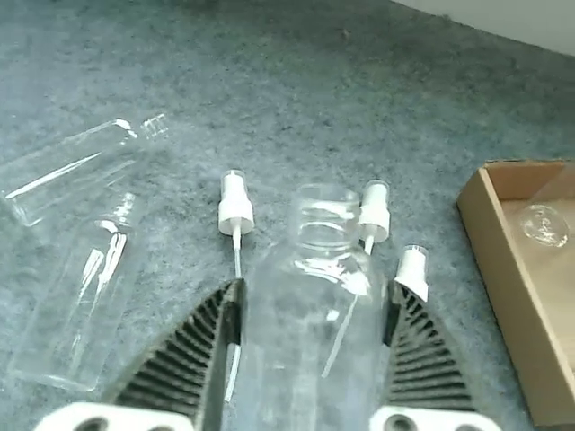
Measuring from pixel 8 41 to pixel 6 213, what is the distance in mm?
179

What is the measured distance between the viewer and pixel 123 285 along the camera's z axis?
24.8 cm

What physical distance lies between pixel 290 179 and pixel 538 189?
0.180 m

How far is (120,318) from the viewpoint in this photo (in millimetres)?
238

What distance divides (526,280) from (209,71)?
28.5 cm

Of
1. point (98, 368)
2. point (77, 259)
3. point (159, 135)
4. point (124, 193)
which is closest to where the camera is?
point (98, 368)

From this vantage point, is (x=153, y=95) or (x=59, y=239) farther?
(x=153, y=95)

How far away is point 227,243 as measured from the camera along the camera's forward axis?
267 millimetres

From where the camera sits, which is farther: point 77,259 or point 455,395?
point 77,259

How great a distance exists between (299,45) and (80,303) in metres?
0.280

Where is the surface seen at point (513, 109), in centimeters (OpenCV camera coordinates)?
(18.7, -9.2, 35.2)

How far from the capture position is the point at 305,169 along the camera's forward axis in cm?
30.3

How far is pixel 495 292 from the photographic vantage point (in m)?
0.252

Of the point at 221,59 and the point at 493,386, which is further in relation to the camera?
the point at 221,59

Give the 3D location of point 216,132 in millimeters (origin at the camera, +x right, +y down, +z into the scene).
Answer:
(-63, -65, 314)

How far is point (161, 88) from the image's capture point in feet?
1.092

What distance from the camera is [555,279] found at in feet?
0.887

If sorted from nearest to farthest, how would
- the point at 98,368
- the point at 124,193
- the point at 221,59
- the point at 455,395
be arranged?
the point at 455,395 → the point at 98,368 → the point at 124,193 → the point at 221,59

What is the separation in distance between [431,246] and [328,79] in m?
0.172

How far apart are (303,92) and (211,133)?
0.289ft

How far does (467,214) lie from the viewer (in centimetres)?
28.1

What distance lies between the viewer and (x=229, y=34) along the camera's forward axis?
1.226 feet

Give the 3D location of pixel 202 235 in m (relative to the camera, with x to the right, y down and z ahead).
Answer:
(-0.063, 0.013, 0.269)
